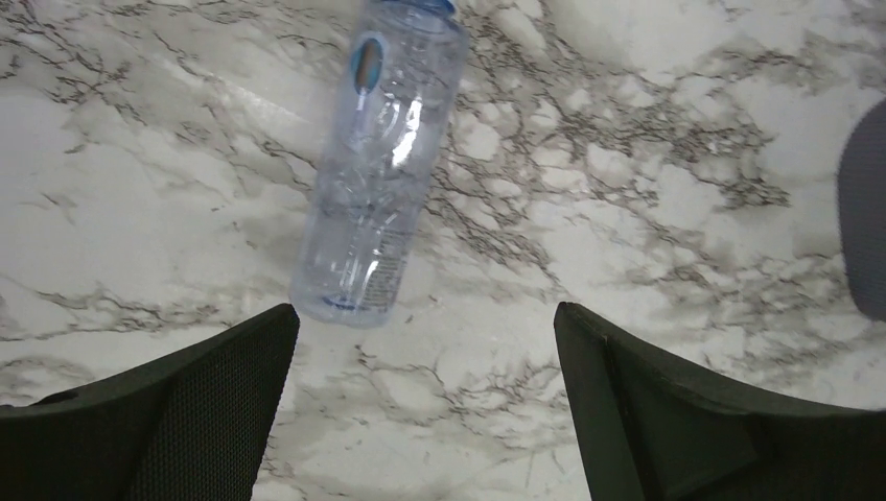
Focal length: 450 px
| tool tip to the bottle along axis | 14 centimetres |
